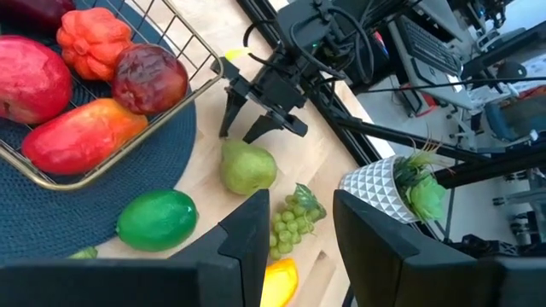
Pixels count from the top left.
Suppose the red apple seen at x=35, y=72 and the green pear were shifted, keeping their distances from the camera, so it looked straight through both. Which would be at the back, the green pear or the red apple?
=> the green pear
Which way would you flick the lime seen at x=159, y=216, right or left from the camera's view, to shrink its gap to the red apple?
=> left
Which way must the camera pan, left or right, for the red apple to arrive at the middle of the frame?
=> left
Moving at the same steady speed straight from the camera, which could the gripper reach last, the green pear or the red apple?
=> the green pear
Is the pixel column number of the lime higher than that of the image's centre column?
=> no
